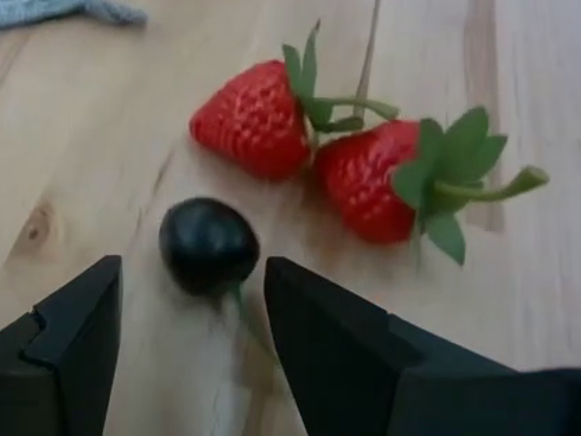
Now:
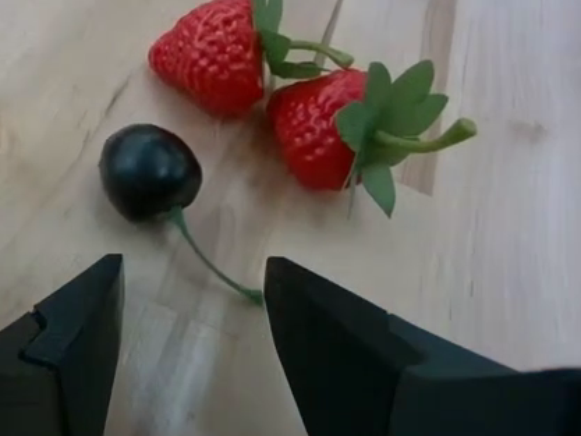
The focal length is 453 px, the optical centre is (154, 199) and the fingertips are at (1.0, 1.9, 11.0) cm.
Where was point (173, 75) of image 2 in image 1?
[216, 146]
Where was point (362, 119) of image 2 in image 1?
[419, 176]
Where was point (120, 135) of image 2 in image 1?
[174, 213]
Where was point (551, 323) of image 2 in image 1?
out of view
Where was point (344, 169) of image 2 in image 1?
[406, 225]
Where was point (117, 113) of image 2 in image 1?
[166, 189]
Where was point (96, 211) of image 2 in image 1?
[159, 291]
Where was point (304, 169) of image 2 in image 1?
[363, 226]
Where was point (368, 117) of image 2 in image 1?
[424, 172]
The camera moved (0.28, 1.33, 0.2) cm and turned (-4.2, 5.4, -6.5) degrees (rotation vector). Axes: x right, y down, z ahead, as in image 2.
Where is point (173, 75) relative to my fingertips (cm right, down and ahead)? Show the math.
Same point in image 1: (216, 146)
Lens distortion: small
With the camera's turn undone = (216, 146) rotated by (4.2, -5.4, 6.5) degrees = (181, 118)
Parallax in y = 118 - 75 = 43 px
Pixels from centre = 118 - 199 = -81 px
Depth = (focal length * move down - pixels from centre * move ahead) / parallax = (453 * 1.33 - (-81) * 0.2) / 43 = (602.49 - (-16.2)) / 43 = 618.69 / 43 = 14.4 cm
Right of the camera = (x - centre x) * depth / focal length = (173 - 154) * 14.4 / 453 = 0.6 cm
Down from the camera = (y - centre y) * depth / focal length = (75 - 199) * 14.4 / 453 = -3.9 cm
Offset = (right, down, depth) - fingertips = (0.6, -3.9, 14.4) - (1.0, 1.9, 11.0) = (-0.4, -5.8, 3.4) cm
If I closed now, would that point be between the fingertips? no
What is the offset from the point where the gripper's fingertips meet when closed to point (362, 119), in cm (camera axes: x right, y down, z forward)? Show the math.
Same point in image 1: (419, 176)
Lens distortion: small
With the camera's turn undone = (419, 176) rotated by (4.2, -5.4, 6.5) degrees = (368, 171)
Parallax in y = 171 - 119 = 52 px
Pixels from centre = 171 - 199 = -28 px
Depth = (focal length * move down - pixels from centre * move ahead) / parallax = (453 * 1.33 - (-28) * 0.2) / 52 = (602.49 - (-5.6)) / 52 = 608.09 / 52 = 11.7 cm
Right of the camera = (x - centre x) * depth / focal length = (362 - 154) * 11.7 / 453 = 5.4 cm
Down from the camera = (y - centre y) * depth / focal length = (119 - 199) * 11.7 / 453 = -2.1 cm
Offset = (right, down, depth) - fingertips = (5.4, -2.1, 11.7) - (1.0, 1.9, 11.0) = (4.4, -4.0, 0.7) cm
If I closed now, would that point be between the fingertips? no
